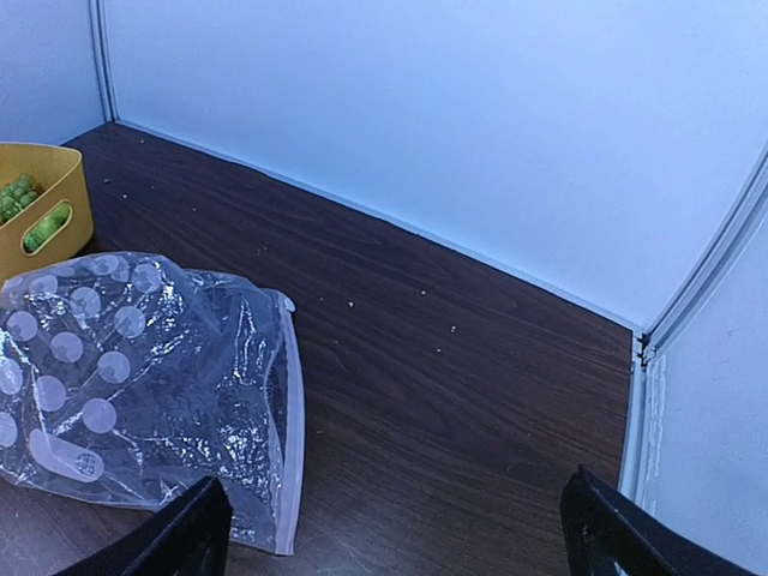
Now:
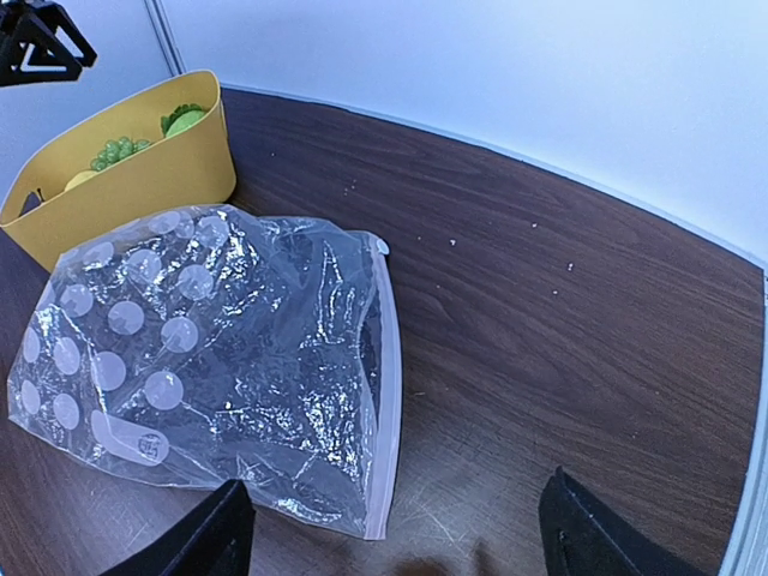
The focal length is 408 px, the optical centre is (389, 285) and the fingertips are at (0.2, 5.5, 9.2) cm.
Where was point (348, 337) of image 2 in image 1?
[259, 380]
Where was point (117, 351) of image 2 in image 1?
[57, 376]
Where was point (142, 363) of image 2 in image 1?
[79, 389]
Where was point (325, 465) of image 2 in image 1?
[240, 487]
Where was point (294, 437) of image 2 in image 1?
[213, 463]
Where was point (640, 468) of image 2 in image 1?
[515, 495]
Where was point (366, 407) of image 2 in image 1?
[273, 440]
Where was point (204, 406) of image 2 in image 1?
[132, 433]
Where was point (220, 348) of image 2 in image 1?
[148, 382]
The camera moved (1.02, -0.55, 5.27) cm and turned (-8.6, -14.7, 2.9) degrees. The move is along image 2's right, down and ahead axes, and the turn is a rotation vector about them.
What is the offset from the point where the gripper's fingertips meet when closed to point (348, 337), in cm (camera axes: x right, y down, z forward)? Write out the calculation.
Match in image 1: (259, 380)
Lens distortion: too large to triangulate
Depth by eye ≈ 29.0 cm
Right of the camera = (x - centre x) × depth / focal length = (348 - 389) × 29.0 / 408 = -2.9 cm
Down from the camera = (y - centre y) × depth / focal length = (337 - 285) × 29.0 / 408 = 3.7 cm
Offset = (right, down, depth) - fingertips = (-2.9, 3.7, 29.0) - (0.2, 5.5, 9.2) = (-3.1, -1.8, 19.8) cm
Between the fingers? no
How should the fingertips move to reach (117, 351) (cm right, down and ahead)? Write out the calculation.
Match in image 1: (57, 376)
Lens distortion: too large to triangulate
Depth by eye ≈ 22.3 cm
Right of the camera ≈ -17.9 cm
Down from the camera ≈ 4.3 cm
Offset = (right, down, depth) - fingertips = (-17.9, 4.3, 22.3) - (0.2, 5.5, 9.2) = (-18.1, -1.2, 13.1) cm
Between the fingers? no
